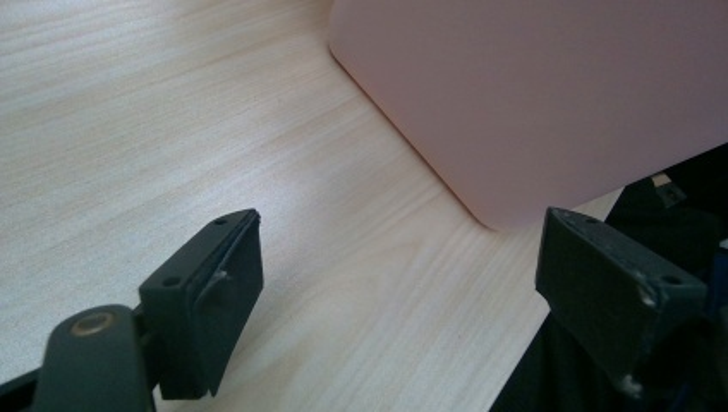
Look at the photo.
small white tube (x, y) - Not in this picture
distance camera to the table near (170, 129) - 157 mm
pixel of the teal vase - Can't see any teal vase
